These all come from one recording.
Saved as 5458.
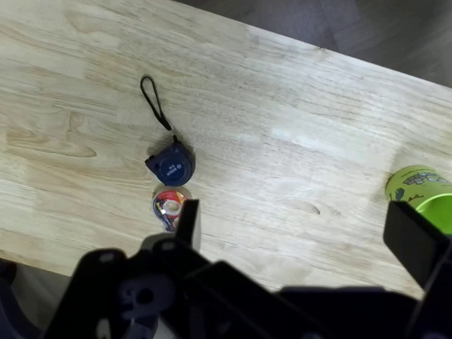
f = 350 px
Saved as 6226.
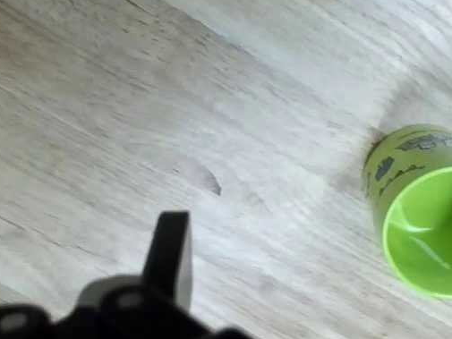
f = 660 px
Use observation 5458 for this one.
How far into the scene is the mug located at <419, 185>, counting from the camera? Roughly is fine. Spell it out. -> forty-seven centimetres
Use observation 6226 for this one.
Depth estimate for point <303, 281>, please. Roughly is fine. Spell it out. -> fifty-one centimetres
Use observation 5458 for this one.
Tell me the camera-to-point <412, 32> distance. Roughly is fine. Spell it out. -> one hundred six centimetres
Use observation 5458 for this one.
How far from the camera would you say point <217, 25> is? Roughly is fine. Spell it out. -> forty-six centimetres
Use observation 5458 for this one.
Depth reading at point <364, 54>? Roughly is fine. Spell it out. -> one hundred ten centimetres
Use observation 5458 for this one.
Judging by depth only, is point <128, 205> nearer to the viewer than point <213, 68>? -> no
